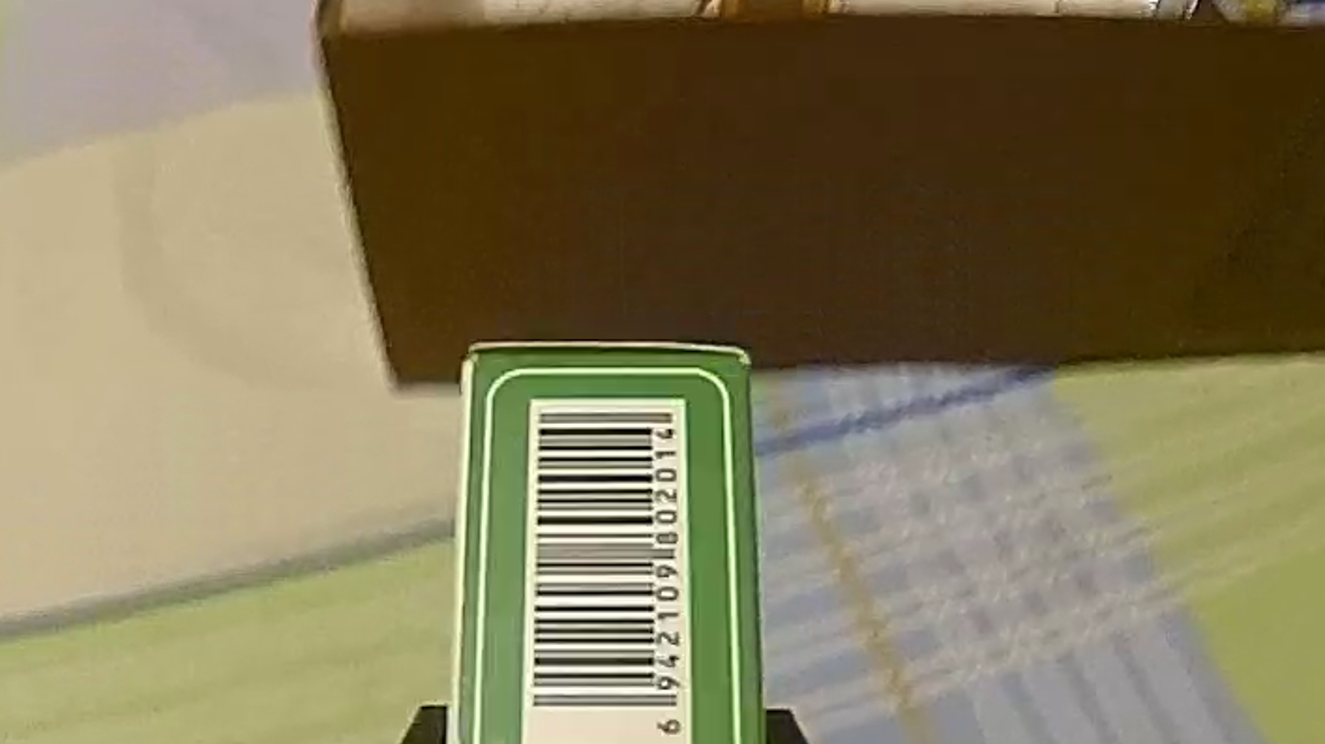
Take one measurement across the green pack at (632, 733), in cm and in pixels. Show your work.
Physical span ≈ 2.4 cm
Edge pixels: (450, 733), (761, 733)
Apparent span = 761 - 450 = 311 px
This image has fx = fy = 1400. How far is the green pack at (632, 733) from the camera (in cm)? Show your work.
Distance from the camera = focal length × physical span / apparent span = 1400 × 2.4 / 311 = 10.8 cm
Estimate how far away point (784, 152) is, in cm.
27.9
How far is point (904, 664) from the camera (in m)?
0.295
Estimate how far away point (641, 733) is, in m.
0.108
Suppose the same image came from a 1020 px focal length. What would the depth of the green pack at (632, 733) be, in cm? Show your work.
Distance from the camera = focal length × physical span / apparent span = 1020 × 2.4 / 311 = 7.9 cm
